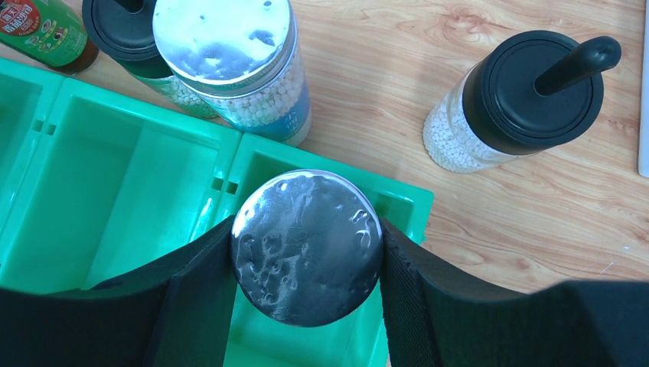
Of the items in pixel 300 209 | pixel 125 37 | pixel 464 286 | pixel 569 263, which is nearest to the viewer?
pixel 464 286

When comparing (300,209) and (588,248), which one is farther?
(588,248)

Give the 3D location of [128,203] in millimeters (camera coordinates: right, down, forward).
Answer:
(-162, 19, 275)

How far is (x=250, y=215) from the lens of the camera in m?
0.120

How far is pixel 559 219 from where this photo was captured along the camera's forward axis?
265 millimetres

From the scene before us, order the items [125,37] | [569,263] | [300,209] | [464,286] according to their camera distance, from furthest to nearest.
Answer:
[569,263] > [125,37] > [300,209] > [464,286]

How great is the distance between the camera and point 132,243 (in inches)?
10.71

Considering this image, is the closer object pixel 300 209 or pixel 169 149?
pixel 300 209

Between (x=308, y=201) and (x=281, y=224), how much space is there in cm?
1.3

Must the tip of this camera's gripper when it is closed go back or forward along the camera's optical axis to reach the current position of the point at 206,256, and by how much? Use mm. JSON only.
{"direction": "back", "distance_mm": 49}

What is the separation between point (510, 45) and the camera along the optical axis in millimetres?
168

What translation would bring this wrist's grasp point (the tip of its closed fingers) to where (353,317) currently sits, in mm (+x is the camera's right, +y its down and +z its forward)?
(31, 88, 110)

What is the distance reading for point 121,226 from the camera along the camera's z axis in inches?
10.77

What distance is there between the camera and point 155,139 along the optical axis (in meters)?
0.279

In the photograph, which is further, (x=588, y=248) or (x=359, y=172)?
(x=588, y=248)

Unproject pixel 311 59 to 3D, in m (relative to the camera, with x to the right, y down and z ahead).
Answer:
(-0.009, -0.106, 0.284)

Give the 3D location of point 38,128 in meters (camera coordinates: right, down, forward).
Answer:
(-0.178, -0.033, 0.204)

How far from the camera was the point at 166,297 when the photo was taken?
7.6 cm

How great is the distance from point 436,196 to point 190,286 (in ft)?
0.740

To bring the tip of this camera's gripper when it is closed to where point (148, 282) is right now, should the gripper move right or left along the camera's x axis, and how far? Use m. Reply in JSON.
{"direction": "left", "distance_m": 0.035}

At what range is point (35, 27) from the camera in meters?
0.234

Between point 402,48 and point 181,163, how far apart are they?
0.212 metres

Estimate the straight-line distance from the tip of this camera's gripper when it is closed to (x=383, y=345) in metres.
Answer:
0.091

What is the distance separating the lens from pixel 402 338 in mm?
94

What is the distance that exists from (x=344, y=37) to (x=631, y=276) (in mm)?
303

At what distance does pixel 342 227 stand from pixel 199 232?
0.112 metres

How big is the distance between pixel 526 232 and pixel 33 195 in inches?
13.81
